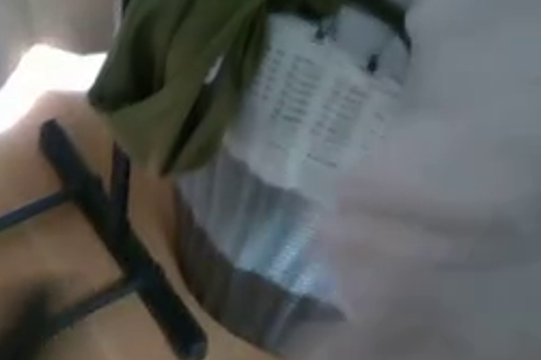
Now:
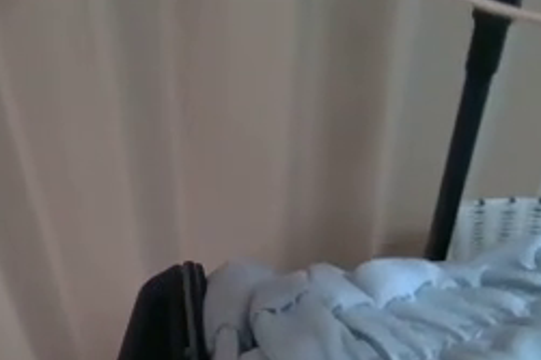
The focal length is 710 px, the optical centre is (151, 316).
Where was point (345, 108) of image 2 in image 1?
out of view
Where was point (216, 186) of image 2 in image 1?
out of view
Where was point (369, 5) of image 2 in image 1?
out of view
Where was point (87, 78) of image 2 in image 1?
out of view
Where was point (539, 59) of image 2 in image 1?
out of view
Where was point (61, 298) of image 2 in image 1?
out of view
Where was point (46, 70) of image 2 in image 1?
out of view
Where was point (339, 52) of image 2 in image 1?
out of view
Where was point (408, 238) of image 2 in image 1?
out of view
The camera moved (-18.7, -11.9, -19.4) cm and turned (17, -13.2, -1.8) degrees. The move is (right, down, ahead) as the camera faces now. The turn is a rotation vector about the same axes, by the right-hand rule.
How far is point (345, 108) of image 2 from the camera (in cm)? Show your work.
Match in image 1: out of view, so can't triangulate
Depth ≈ 90.8 cm
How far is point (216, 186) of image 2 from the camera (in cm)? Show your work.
Match in image 1: out of view, so can't triangulate
Depth ≈ 90.8 cm
